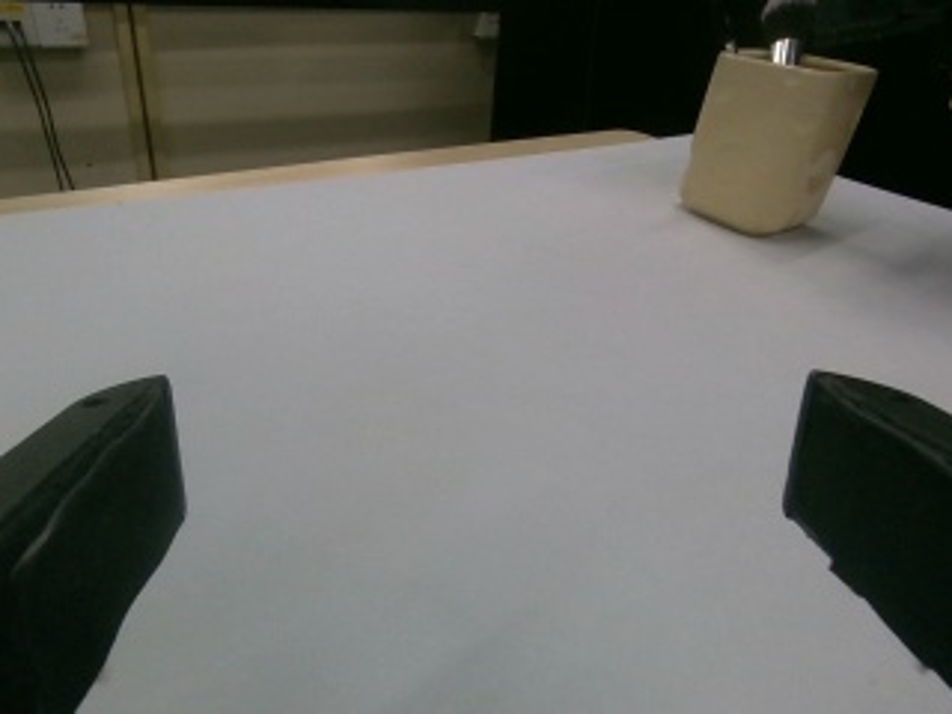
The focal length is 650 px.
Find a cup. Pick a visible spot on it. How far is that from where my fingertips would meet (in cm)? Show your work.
Where the fingertips would meet: pixel (475, 400), depth ≈ 11.4 cm
Cup: pixel (774, 141), depth ≈ 41.4 cm
Ahead = object depth - fingertip depth = 41.4 - 11.4 = 30.0 cm
Right of the fingertips ≈ 21.9 cm
Down from the fingertips ≈ -14.7 cm
Distance = √(ahead² + right² + down²) = √(30.0² + 21.9² + (-14.7)²) = 39.9 cm
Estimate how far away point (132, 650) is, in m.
0.17
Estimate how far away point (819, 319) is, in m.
0.35
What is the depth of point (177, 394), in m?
0.26
